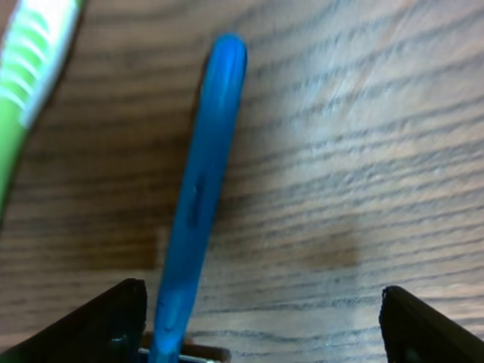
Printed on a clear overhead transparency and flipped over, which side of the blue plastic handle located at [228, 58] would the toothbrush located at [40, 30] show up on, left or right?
Right
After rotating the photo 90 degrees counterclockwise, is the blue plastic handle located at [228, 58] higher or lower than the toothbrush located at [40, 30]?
Higher
